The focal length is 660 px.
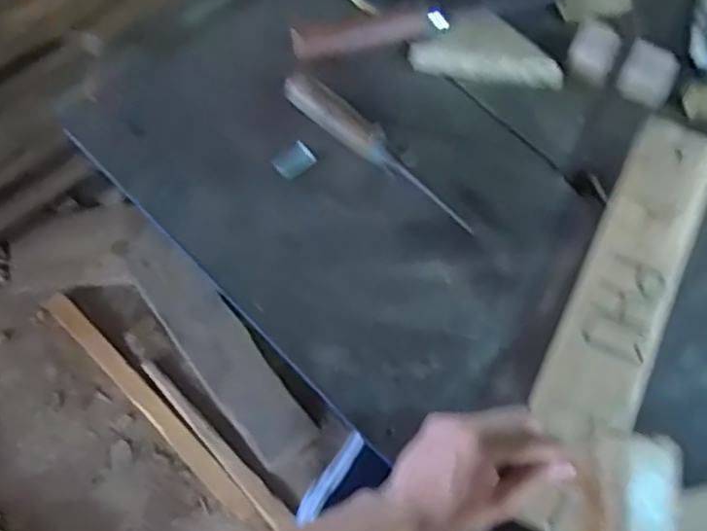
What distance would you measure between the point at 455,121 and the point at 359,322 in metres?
0.242

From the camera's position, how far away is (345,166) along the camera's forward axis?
0.628 meters

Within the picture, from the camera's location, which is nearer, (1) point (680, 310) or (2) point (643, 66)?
(1) point (680, 310)

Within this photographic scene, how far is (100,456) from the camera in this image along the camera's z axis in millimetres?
1172

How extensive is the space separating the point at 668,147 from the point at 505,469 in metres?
0.355

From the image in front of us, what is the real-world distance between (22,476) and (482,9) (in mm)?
1054

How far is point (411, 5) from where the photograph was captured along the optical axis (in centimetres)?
73.1

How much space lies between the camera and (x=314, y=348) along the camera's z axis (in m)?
0.548

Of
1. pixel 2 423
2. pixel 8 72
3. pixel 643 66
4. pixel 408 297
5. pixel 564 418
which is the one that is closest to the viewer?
pixel 564 418

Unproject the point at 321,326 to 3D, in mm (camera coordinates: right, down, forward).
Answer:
(-28, 55, 560)

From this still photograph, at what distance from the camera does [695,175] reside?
0.615m

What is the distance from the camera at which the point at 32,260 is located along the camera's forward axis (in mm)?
1360

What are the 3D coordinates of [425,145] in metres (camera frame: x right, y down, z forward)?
(0.069, -0.111, 0.656)

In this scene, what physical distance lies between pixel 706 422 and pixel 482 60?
401 mm

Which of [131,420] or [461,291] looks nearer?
[461,291]

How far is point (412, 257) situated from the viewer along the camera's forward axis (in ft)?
1.937

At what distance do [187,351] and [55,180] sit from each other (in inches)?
17.47

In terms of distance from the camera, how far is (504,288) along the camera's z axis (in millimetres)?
585

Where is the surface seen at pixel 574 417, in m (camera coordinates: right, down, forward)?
(0.176, 0.123, 0.514)

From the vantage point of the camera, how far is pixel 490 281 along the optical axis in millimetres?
587

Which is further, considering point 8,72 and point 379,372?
point 8,72

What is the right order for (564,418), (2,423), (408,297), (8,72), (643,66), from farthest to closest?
(8,72) → (2,423) → (643,66) → (408,297) → (564,418)

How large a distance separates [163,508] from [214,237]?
2.526 feet
